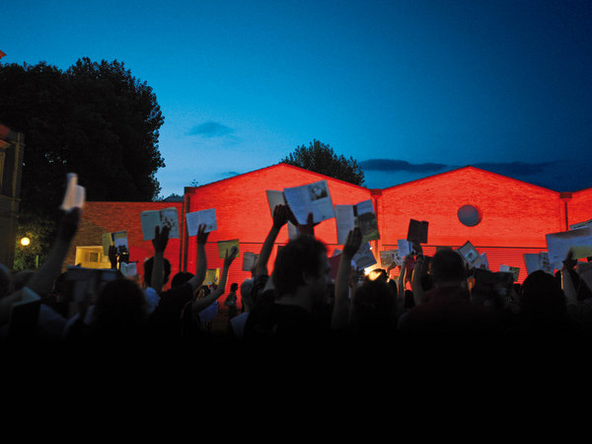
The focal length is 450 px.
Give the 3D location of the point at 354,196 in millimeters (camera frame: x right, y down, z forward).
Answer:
(3545, -1519, 27391)

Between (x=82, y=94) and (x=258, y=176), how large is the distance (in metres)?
15.7

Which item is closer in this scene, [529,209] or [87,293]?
[87,293]

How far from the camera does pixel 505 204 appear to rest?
27125 millimetres

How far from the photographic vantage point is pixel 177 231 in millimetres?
6242

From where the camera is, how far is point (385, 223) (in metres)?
26.9

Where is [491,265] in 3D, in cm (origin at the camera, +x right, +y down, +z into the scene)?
(1144, 256, 2648)

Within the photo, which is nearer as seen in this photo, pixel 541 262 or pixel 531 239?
pixel 541 262

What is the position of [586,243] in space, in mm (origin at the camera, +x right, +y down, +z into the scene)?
(3436, 251, 5363)

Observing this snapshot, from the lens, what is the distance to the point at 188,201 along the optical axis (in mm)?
27000

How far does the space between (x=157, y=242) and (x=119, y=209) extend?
25013 mm

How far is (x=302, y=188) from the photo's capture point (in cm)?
385

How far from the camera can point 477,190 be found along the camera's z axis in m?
27.3

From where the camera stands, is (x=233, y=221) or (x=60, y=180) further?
(x=60, y=180)

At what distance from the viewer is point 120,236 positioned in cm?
900

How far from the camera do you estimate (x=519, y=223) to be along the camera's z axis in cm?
2697

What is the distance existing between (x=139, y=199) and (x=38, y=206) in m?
8.57

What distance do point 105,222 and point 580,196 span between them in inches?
1115

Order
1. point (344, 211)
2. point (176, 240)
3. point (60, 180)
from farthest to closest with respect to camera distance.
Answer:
point (60, 180)
point (176, 240)
point (344, 211)

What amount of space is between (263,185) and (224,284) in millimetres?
23046

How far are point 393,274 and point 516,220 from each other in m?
8.81

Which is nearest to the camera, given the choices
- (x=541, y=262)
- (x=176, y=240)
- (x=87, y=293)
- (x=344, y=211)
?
(x=87, y=293)

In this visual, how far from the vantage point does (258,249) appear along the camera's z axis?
26.5 m
